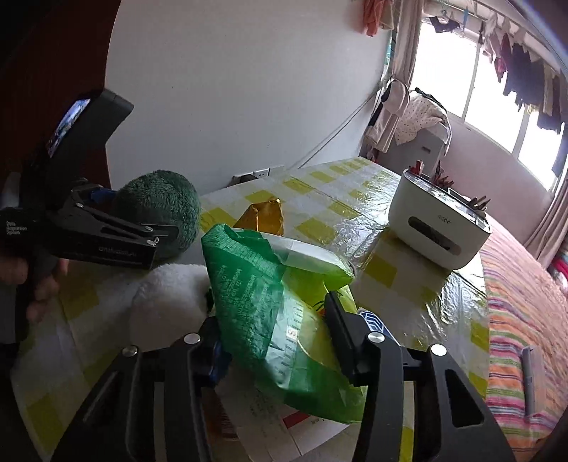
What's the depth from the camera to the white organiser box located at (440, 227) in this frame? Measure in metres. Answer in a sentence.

The distance from the camera to the white organiser box located at (440, 227) is 0.297 m.

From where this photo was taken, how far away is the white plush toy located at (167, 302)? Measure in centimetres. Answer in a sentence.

The white plush toy located at (167, 302) lies at roughly 14.3 cm from the camera.

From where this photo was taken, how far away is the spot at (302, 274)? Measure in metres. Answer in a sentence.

The estimated depth of the spot at (302, 274) from the camera is 0.115 m.

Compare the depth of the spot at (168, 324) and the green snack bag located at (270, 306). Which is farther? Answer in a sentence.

When the spot at (168, 324) and the green snack bag located at (270, 306) are compared by camera distance, the farther is the spot at (168, 324).

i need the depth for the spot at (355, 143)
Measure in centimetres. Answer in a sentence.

The distance between the lens and the spot at (355, 143) is 131.6 cm.

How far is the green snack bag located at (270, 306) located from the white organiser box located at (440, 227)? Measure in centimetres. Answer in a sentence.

The Euclidean distance from the green snack bag located at (270, 306) to the white organiser box located at (440, 227) measures 34.2 cm.

